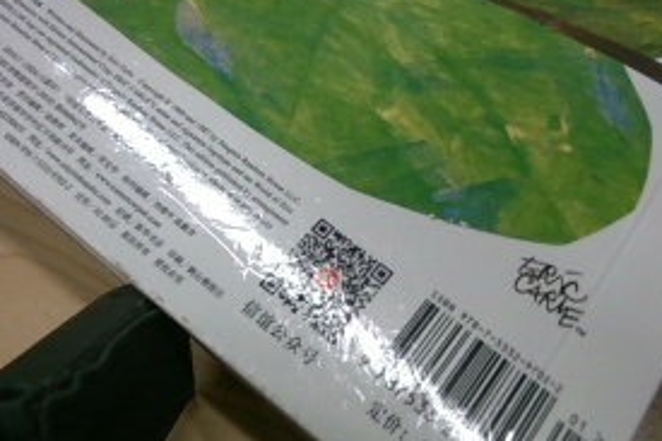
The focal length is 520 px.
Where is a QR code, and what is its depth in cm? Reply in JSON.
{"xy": [328, 283], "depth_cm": 7.2}
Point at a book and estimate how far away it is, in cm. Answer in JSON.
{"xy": [410, 167], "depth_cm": 8.0}
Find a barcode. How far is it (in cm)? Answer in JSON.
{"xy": [501, 403], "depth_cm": 6.7}
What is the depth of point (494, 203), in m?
0.078
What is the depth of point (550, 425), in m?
0.072
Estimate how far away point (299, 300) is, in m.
0.072
